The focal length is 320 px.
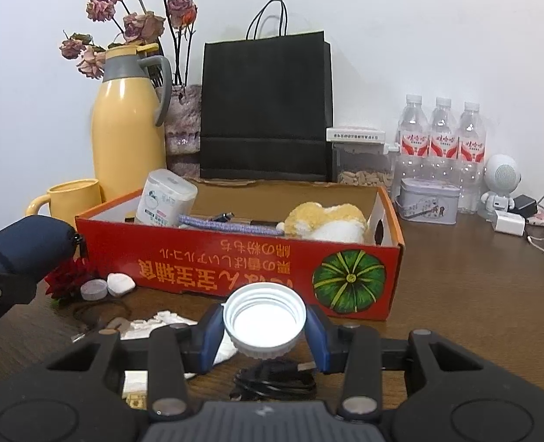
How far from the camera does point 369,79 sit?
0.61m

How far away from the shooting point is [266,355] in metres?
0.13

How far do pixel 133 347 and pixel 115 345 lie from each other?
0.036ft

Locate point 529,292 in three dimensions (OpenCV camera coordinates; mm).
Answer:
(300, 80, 284)

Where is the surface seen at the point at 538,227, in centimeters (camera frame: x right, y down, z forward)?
(54.1, 0.8, 49.6)

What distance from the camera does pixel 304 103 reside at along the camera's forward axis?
0.55 m

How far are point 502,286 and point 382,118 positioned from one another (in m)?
0.43

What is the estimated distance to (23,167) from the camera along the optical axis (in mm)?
1004

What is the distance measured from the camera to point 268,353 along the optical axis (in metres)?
0.13

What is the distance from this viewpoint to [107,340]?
0.256ft

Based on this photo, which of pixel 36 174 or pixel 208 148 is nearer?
pixel 208 148

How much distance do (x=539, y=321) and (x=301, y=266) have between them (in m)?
0.25

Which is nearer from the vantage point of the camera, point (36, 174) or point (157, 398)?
point (157, 398)

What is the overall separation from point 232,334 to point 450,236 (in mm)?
447

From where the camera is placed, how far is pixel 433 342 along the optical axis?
79mm

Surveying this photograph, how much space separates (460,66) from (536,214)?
1.152 feet

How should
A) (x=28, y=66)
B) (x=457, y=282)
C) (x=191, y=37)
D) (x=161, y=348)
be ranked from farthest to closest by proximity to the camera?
(x=28, y=66)
(x=191, y=37)
(x=457, y=282)
(x=161, y=348)

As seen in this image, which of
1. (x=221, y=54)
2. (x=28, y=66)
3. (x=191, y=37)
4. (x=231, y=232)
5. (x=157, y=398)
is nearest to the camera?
(x=157, y=398)

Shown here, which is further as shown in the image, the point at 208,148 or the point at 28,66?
the point at 28,66

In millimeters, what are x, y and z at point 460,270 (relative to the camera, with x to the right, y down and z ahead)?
(233, 59, 350)

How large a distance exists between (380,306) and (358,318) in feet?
0.07

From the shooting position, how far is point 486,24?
48.8 cm

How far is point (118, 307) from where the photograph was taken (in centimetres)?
27.7
